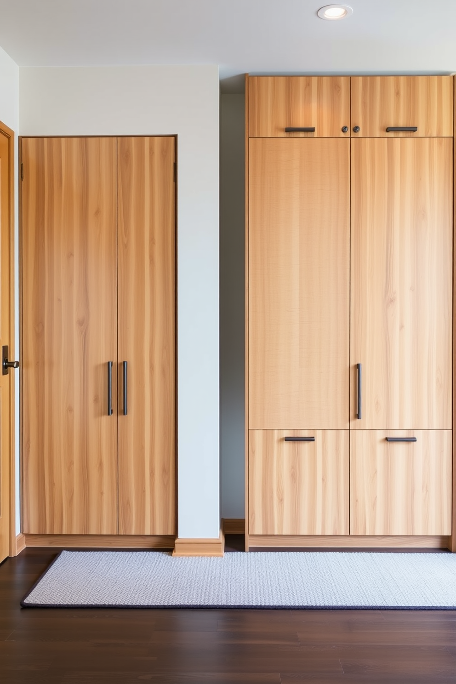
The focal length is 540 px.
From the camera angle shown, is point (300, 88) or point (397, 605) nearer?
point (397, 605)

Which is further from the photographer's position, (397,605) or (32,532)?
(32,532)

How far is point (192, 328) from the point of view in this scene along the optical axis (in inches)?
118

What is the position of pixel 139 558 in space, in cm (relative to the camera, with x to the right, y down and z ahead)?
(-48, 118, 296)

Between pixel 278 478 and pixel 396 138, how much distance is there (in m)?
1.98

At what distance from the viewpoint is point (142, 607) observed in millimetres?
2434

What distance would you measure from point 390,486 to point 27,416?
81.5 inches

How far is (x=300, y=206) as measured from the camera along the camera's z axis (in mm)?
2994

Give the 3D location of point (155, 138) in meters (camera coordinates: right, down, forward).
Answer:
(-0.40, -1.12, 2.99)

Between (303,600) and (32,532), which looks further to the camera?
(32,532)

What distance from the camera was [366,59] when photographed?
9.49 feet

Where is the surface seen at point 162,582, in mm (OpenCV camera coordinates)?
(-321, 1179, 2664)

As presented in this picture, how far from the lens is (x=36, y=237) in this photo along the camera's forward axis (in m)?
3.04

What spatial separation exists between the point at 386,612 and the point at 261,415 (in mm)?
1129

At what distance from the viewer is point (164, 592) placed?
2.56m

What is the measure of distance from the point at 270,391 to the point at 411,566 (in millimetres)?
1172

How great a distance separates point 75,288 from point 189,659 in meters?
1.92

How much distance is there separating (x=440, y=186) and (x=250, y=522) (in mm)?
2139

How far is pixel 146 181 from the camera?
3.00 metres

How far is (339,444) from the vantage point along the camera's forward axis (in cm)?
303

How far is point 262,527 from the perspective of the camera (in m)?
3.03
